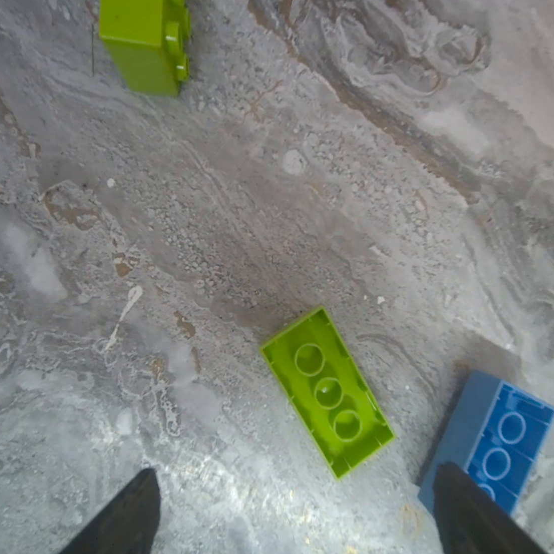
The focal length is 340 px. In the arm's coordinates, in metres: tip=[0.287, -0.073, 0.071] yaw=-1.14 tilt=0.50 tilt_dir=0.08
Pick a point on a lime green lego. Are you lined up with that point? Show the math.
Lime green lego: pixel (311, 363)
Spot straight below the gripper: (275, 408)
Gap right in the image ≈ 0.014 m
Gap up in the image ≈ 0.020 m
Image right, in the arm's axes = (cos(yaw), sin(yaw)) = (cos(-1.14), sin(-1.14)) = (0.418, -0.909)
Image up, in the arm's axes = (-sin(yaw), cos(yaw)) = (0.909, 0.418)
Move = gap right × image right + gap up × image up = 0.014 × (0.418, -0.909) + 0.020 × (0.909, 0.418) = (0.024, -0.004) m
New position = tip + move = (0.287, -0.073) + (0.024, -0.004) = (0.311, -0.077) m
Length of the move = √(0.024² + (-0.004)²) = 0.024 m
Lined up (within 0.02 m)? 0.024 ≥ 0.02, so no
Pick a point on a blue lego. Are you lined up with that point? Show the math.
Blue lego: pixel (498, 426)
Spot straight below the gripper: (275, 408)
Gap right in the image ≈ 0.093 m
Gap up in the image ≈ -0.005 m
Image right, in the arm's axes = (cos(yaw), sin(yaw)) = (cos(-1.14), sin(-1.14)) = (0.418, -0.909)
Image up, in the arm's axes = (-sin(yaw), cos(yaw)) = (0.909, 0.418)
Move = gap right × image right + gap up × image up = 0.093 × (0.418, -0.909) + (-0.005) × (0.909, 0.418) = (0.034, -0.087) m
New position = tip + move = (0.287, -0.073) + (0.034, -0.087) = (0.321, -0.160) m
Length of the move = √(0.034² + (-0.087)²) = 0.093 m
Lined up (within 0.02 m)? 0.093 ≥ 0.02, so no
